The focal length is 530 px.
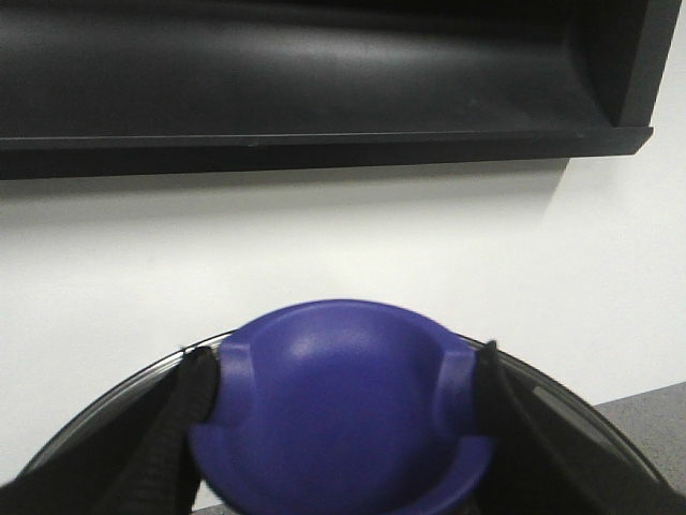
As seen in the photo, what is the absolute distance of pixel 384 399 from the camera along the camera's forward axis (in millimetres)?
114

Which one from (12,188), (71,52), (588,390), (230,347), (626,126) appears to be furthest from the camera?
(588,390)

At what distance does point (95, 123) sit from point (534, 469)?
278 mm

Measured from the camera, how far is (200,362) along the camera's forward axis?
10.1 centimetres

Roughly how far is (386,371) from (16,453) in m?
0.383

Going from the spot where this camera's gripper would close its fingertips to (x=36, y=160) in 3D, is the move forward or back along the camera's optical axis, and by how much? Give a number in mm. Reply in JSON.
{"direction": "forward", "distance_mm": 153}

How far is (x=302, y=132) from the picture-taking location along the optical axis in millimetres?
328

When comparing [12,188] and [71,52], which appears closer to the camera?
[71,52]

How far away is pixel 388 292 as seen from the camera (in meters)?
0.460

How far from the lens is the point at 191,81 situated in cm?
30.9

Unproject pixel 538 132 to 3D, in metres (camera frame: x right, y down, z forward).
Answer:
(0.139, -0.074, 0.379)

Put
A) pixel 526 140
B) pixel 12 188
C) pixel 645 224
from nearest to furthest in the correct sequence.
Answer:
1. pixel 12 188
2. pixel 526 140
3. pixel 645 224

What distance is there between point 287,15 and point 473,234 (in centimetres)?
24.8

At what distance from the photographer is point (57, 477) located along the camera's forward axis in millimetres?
65

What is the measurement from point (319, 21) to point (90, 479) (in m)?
0.325

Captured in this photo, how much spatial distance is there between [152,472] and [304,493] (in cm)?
3.0

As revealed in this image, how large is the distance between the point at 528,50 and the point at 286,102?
20.5 centimetres

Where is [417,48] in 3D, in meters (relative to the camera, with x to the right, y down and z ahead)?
(0.051, -0.131, 0.370)

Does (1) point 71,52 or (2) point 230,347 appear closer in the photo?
(2) point 230,347

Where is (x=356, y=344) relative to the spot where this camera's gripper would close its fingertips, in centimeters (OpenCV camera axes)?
(0.3, -0.8, 0.8)

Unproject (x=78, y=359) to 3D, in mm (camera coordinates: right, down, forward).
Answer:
(-188, 88, 378)

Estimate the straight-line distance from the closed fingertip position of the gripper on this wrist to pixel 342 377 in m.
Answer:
0.003

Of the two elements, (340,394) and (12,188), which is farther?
(12,188)

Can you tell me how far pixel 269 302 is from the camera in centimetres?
41.9

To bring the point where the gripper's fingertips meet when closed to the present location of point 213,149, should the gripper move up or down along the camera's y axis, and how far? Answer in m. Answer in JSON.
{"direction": "up", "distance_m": 0.081}

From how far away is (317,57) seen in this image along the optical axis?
34.0 centimetres

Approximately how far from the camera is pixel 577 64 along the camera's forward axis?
0.424m
